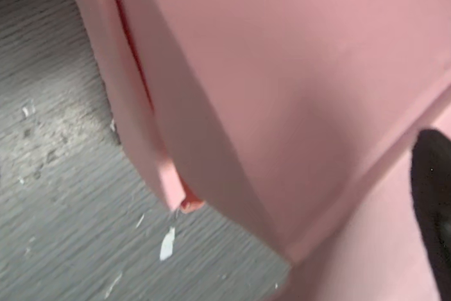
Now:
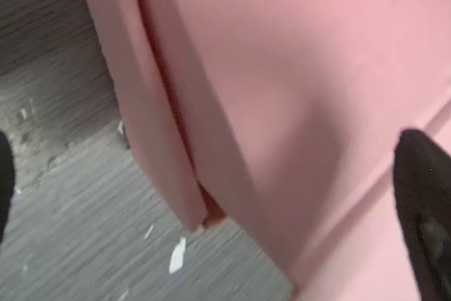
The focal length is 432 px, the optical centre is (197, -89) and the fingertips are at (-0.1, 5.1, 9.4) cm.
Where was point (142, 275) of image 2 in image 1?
[134, 260]
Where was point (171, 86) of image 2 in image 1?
[147, 84]
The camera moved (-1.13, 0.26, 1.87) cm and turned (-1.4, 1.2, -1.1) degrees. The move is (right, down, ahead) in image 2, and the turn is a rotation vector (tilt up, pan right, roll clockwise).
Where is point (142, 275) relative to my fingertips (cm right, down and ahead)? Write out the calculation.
Match in image 1: (134, 260)
Lens distortion: small
With the camera's turn undone = (134, 260) rotated by (1.4, -1.2, 1.1) degrees = (120, 243)
Disparity in y = 243 - 275 = -32 px
Pixels from centre = 243 - (-89) = 332 px
Depth = (focal length * move down - pixels from centre * move ahead) / disparity = (432 * 0.26 - 332 * 1.87) / (-32) = (112.32 - 620.84) / (-32) = -508.52 / (-32) = 15.9 cm
Right of the camera ≈ -2.1 cm
Down from the camera ≈ 12.6 cm
Offset = (right, down, depth) - fingertips = (-2.1, 12.6, 15.9) - (-0.1, 5.1, 9.4) = (-2.0, 7.5, 6.5) cm
If I closed now, would that point be between the fingertips? no
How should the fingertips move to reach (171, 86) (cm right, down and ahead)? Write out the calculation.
Match in image 1: (147, 84)
Lens distortion: small
With the camera's turn undone = (147, 84) rotated by (1.4, -1.2, 1.1) degrees = (135, 71)
Disparity in x = 135 - 171 = -36 px
Pixels from centre = 135 - 197 = -62 px
Depth = (focal length * move right - pixels from centre * move ahead) / disparity = (432 * (-1.13) - (-62) * 1.87) / (-36) = (-488.16 - (-115.94)) / (-36) = -372.22 / (-36) = 10.3 cm
Right of the camera ≈ -0.6 cm
Down from the camera ≈ 3.9 cm
Offset = (right, down, depth) - fingertips = (-0.6, 3.9, 10.3) - (-0.1, 5.1, 9.4) = (-0.5, -1.2, 0.9) cm
If I closed now, would that point be between the fingertips? maybe
